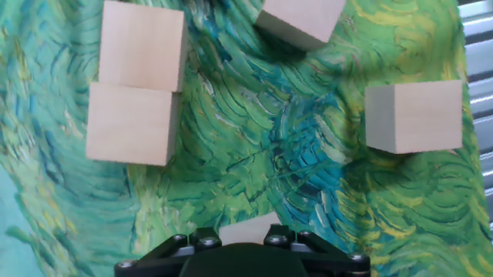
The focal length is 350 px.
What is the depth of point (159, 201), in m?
0.243
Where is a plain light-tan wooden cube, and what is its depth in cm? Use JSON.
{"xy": [132, 121], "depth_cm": 18.7}
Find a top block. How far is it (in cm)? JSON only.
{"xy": [144, 31], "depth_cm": 18.8}
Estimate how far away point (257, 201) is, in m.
0.251
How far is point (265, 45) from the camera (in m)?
0.235
